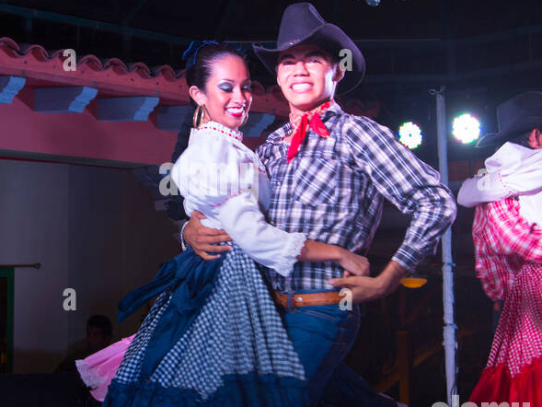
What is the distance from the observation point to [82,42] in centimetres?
737

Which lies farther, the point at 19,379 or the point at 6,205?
the point at 6,205

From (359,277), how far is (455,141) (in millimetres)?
6340

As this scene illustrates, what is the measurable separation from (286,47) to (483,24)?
5.99 m

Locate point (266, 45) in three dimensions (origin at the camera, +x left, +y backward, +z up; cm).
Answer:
(2, -357, 54)

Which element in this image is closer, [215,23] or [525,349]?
[525,349]

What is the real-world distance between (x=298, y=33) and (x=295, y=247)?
0.72 m

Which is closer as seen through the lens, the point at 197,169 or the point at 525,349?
the point at 197,169

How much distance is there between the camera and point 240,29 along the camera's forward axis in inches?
321

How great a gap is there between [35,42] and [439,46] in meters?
3.59

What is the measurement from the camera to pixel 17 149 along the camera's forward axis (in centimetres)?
681

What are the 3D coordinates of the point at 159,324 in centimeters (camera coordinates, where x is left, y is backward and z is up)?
(32, -290, -34)

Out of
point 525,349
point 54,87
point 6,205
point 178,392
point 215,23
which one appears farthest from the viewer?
point 6,205

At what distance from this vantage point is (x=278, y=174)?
3.11 meters

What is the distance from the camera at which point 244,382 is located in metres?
2.71

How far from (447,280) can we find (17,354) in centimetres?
531

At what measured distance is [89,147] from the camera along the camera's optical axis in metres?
7.23

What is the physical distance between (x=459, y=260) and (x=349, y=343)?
23.6 feet

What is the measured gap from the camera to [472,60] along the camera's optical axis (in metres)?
8.96

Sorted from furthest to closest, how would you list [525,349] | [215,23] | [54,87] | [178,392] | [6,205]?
[6,205] > [215,23] > [54,87] > [525,349] > [178,392]

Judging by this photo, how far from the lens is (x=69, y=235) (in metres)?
10.9

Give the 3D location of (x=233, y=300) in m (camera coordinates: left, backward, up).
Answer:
(0.10, -2.84, -0.27)

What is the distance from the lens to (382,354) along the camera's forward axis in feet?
32.6
